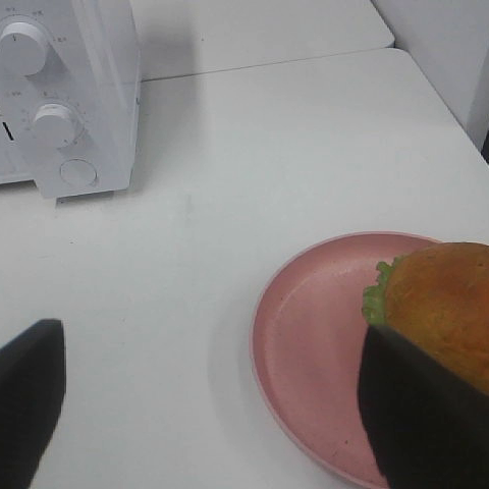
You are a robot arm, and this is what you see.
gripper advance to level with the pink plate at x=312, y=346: 0.22m.
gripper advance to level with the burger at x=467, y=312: 0.13m.
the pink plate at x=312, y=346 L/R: Right.
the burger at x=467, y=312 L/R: Right.
